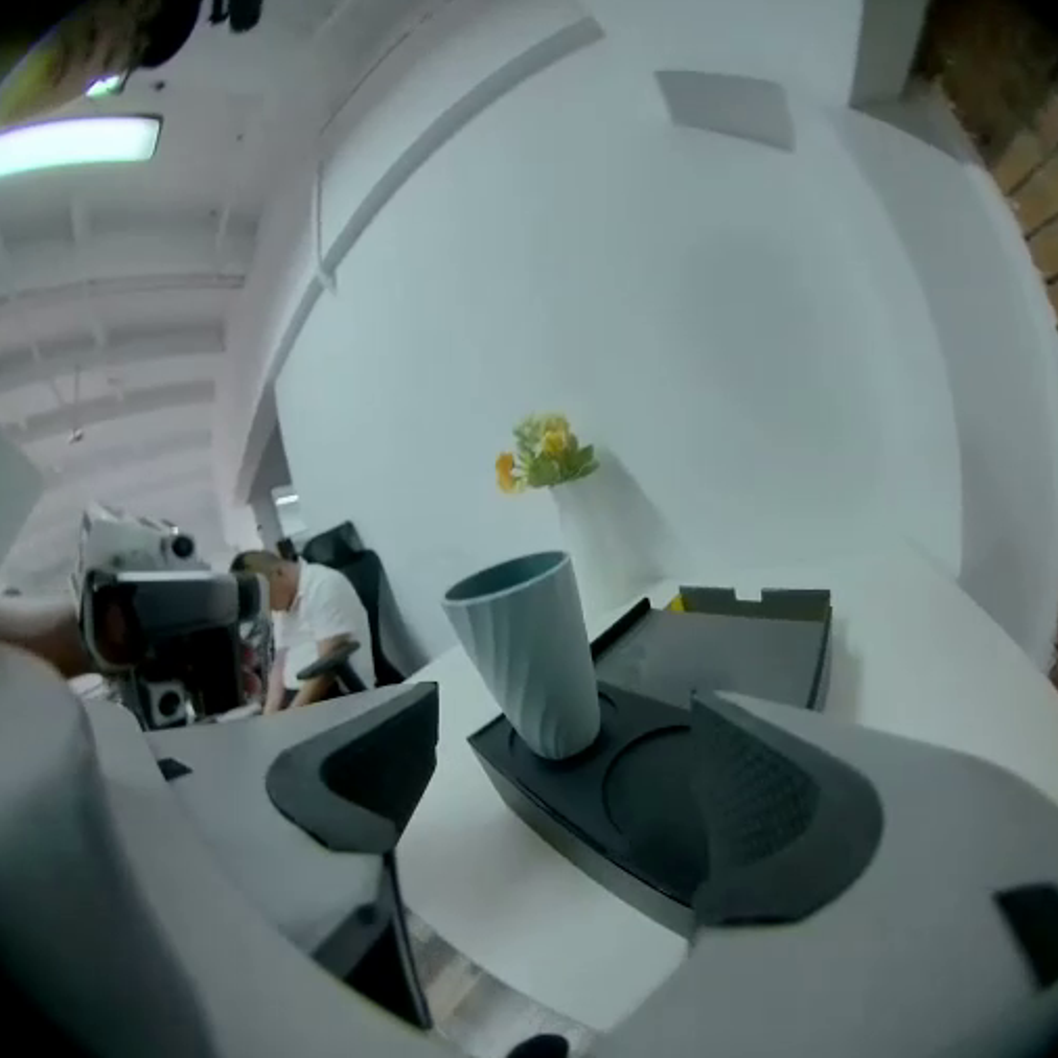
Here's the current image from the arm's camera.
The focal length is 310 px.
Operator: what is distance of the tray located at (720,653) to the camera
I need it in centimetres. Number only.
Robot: 24.5
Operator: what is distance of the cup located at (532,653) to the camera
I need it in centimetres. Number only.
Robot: 15.5
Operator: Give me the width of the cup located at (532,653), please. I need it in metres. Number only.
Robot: 0.062
